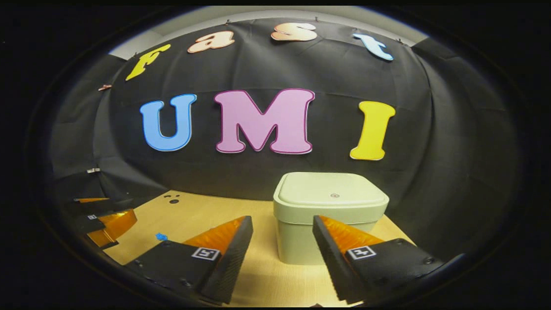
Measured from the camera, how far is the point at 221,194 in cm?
77.4

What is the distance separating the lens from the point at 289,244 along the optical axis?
10.45 inches

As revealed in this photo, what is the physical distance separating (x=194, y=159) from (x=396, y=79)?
3.285 ft

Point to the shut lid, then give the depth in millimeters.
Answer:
(332, 193), 264 millimeters

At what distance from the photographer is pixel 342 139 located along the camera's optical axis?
1.857 ft

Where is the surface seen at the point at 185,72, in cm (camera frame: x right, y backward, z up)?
(-39.1, -49.7, 40.6)

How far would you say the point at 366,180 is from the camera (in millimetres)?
337

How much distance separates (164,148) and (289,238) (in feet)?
2.261

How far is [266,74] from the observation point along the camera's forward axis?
19.64 inches

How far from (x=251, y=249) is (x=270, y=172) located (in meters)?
0.363

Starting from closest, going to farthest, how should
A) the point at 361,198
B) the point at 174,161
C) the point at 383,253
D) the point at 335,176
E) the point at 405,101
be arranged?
the point at 383,253, the point at 361,198, the point at 335,176, the point at 405,101, the point at 174,161

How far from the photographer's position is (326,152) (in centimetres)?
59.2

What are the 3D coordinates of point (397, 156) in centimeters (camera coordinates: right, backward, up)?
(57.5, -56.9, -0.1)

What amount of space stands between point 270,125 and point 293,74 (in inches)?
9.31

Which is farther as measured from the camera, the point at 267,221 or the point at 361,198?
the point at 267,221

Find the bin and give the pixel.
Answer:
(299,236)

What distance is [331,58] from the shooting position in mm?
455

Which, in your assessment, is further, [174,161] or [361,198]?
[174,161]

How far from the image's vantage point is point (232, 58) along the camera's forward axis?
0.481 metres
